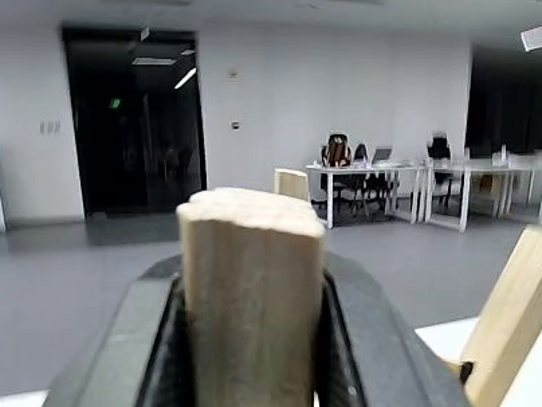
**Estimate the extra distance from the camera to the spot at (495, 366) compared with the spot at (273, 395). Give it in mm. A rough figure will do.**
Something like 124 millimetres.

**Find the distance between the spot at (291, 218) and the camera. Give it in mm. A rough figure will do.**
The depth is 74 millimetres.

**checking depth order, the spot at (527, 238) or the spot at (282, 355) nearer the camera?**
That's the spot at (282, 355).

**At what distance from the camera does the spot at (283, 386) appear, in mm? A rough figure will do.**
The spot at (283, 386) sits about 74 millimetres away.

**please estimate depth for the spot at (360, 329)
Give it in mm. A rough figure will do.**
Around 68 millimetres.

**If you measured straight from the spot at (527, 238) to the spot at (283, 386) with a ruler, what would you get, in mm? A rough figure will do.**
Best guess: 179 millimetres.

